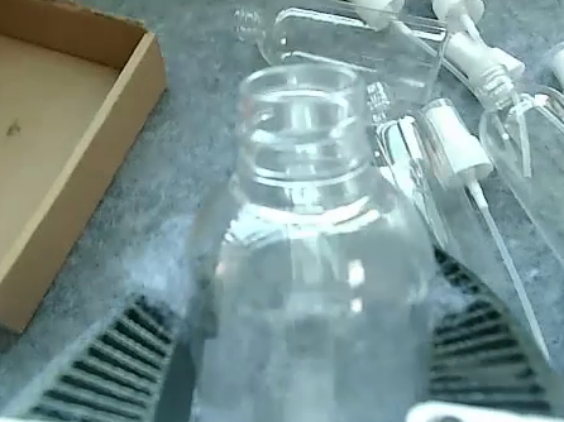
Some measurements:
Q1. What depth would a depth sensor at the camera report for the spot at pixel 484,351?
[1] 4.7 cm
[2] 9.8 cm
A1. [2] 9.8 cm

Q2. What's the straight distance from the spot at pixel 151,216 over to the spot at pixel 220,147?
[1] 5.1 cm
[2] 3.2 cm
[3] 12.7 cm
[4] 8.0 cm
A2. [1] 5.1 cm

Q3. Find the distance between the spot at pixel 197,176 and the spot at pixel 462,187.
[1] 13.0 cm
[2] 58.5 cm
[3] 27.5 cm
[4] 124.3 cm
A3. [1] 13.0 cm

